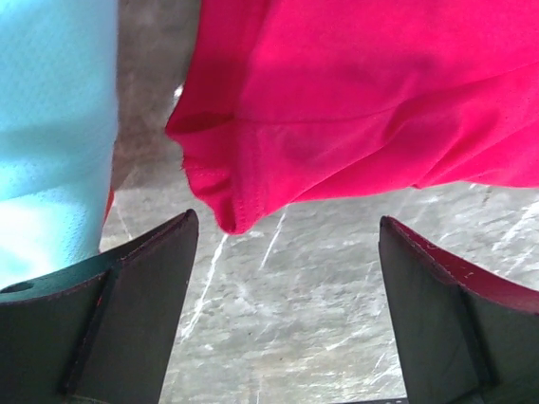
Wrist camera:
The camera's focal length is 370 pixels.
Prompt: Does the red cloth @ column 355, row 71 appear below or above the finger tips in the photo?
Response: above

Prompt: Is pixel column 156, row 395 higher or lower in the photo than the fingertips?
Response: lower

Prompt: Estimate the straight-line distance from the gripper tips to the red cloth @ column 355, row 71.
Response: 0.075 m

